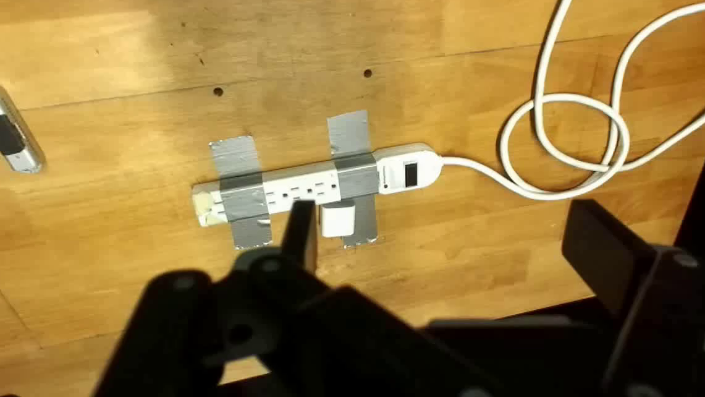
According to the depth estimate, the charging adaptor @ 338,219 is 0.57 m from the camera.
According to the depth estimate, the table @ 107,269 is 0.56 m from the camera.
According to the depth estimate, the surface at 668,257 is 0.11 m from the camera.
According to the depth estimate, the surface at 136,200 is 0.52 m from the camera.
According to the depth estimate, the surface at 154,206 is 0.53 m from the camera.
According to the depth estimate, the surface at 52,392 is 0.65 m from the camera.
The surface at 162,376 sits 0.08 m from the camera.
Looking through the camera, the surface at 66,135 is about 0.47 m away.
